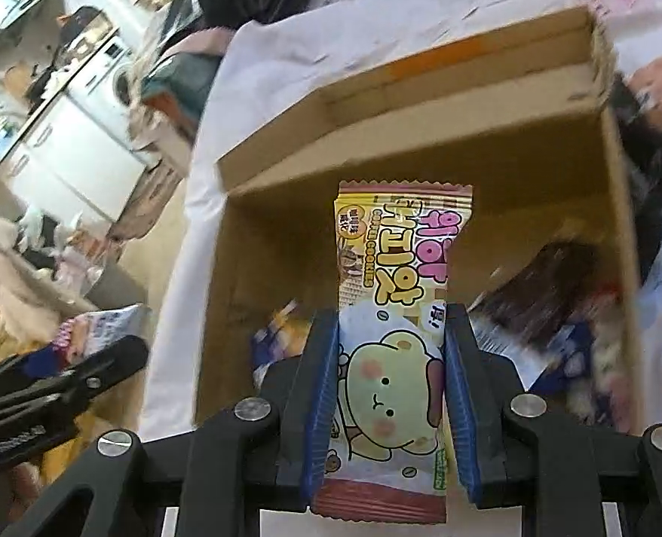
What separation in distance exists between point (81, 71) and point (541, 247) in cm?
297.9

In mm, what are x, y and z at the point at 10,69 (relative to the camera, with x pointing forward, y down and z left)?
(2369, -1209, 2226)

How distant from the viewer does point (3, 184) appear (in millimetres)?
2018

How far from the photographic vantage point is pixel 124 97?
2627mm

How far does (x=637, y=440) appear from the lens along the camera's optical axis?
0.069 m

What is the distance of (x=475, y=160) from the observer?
25.9cm

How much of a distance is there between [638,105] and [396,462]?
0.332 meters

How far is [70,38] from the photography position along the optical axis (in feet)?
8.197

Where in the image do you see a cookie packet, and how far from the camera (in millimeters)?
(398, 305), 115 millimeters

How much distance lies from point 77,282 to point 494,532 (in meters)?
2.203

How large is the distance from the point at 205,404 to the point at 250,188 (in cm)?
16.4

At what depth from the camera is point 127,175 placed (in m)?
2.711

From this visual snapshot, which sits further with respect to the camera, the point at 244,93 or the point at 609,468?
the point at 244,93

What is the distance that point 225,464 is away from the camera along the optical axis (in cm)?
7.1

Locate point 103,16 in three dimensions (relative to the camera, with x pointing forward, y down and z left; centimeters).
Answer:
(257.2, -163.4, 163.0)

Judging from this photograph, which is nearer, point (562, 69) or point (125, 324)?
point (125, 324)

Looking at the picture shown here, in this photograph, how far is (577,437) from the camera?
0.068 meters

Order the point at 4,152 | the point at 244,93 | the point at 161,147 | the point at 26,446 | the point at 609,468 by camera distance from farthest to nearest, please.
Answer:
the point at 4,152
the point at 161,147
the point at 244,93
the point at 26,446
the point at 609,468
